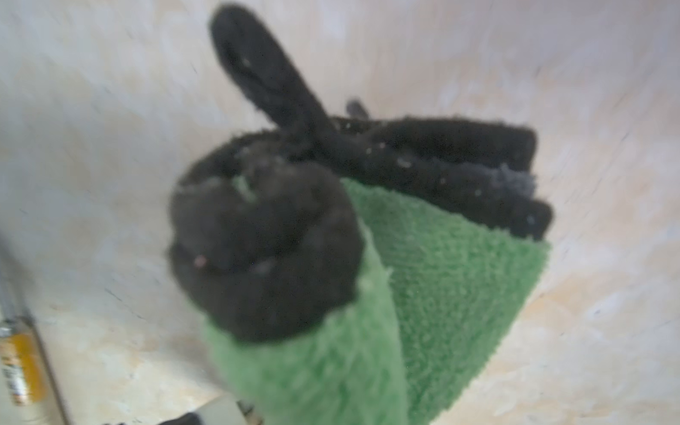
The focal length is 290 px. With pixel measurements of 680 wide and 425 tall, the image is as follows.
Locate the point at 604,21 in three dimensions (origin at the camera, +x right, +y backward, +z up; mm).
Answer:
(128, -135, 85)

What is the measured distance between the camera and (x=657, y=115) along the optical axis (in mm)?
140

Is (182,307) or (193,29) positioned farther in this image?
(182,307)

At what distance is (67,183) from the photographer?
219 millimetres

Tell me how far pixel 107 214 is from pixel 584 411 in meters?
0.369

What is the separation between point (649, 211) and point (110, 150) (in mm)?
332

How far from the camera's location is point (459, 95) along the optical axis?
0.511ft

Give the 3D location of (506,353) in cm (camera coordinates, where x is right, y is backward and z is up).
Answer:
(11.7, -18.9, -9.2)

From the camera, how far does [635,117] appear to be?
142mm

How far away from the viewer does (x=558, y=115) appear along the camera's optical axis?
0.149m

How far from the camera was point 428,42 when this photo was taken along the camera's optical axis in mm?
153

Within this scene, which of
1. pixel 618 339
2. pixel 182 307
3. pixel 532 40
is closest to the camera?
pixel 532 40

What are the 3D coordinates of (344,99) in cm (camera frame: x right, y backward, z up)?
(0.3, -16.8, 5.9)

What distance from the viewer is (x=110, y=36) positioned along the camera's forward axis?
18.5cm

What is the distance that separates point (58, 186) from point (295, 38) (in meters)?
0.196

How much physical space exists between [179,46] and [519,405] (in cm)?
31.6

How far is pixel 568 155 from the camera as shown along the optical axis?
152mm

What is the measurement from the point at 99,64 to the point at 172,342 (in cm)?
19.1

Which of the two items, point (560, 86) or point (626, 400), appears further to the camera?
point (626, 400)

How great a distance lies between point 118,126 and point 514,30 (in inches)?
9.39

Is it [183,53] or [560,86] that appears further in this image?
[183,53]

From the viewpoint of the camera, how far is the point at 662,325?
16.4 cm

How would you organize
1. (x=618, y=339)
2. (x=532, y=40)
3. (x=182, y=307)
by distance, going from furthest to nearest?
(x=182, y=307) > (x=618, y=339) > (x=532, y=40)
